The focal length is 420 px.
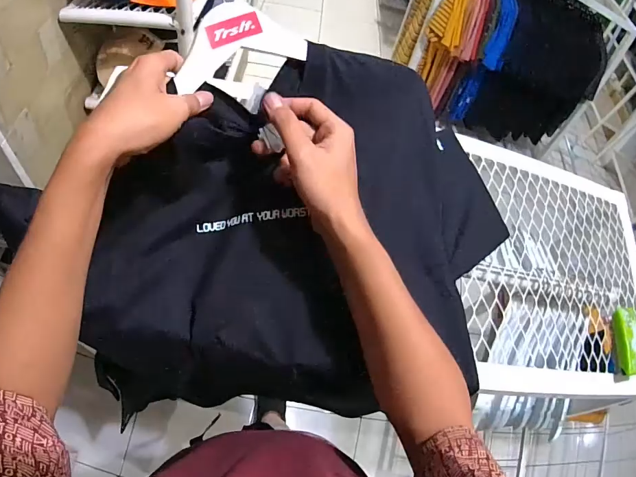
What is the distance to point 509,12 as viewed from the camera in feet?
4.811

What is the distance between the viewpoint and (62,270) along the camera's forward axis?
0.905 feet

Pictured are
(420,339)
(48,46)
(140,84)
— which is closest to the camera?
(140,84)

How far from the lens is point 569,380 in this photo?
0.504 meters

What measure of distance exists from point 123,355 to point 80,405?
1.027 m

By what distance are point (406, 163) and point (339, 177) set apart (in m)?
0.145

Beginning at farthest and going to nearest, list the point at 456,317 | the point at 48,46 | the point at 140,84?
the point at 48,46 > the point at 456,317 > the point at 140,84

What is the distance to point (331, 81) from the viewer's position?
41.6 cm

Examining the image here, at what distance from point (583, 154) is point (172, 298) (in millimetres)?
3085

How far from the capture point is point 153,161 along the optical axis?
0.424 m

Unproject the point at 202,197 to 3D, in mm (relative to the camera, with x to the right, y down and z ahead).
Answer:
(-122, -43, 433)

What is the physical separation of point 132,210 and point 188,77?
170mm

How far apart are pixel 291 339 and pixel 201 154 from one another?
217 mm

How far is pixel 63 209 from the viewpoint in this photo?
0.860 ft

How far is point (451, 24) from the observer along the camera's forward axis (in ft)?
4.890

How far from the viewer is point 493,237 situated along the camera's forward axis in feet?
1.857

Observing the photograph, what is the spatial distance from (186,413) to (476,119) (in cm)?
191.9

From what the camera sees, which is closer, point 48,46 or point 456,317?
point 456,317

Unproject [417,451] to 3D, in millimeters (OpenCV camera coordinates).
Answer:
(108, 206, 373)

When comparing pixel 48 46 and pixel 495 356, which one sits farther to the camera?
pixel 48 46

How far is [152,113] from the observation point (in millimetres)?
289

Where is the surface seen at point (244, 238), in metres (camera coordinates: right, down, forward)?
(-0.074, 0.000, 0.424)

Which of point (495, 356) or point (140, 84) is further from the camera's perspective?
point (495, 356)
